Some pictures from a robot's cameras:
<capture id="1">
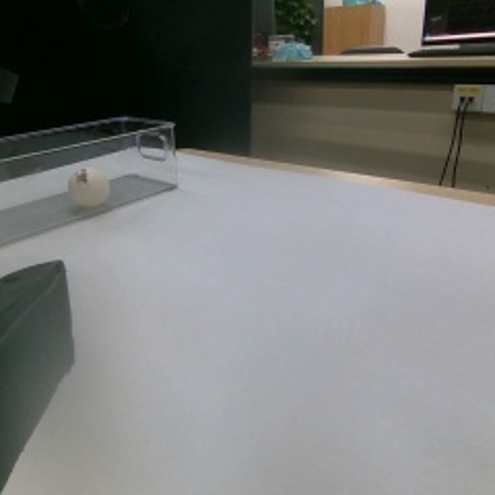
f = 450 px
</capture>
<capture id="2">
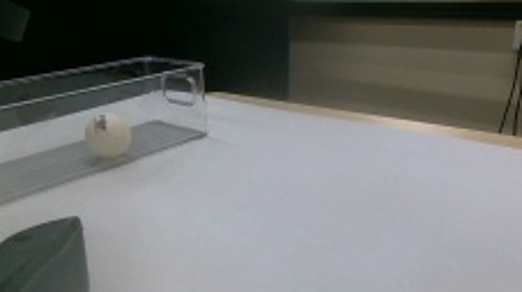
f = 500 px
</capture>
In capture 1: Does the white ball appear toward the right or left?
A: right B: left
B

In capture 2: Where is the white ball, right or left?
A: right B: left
B

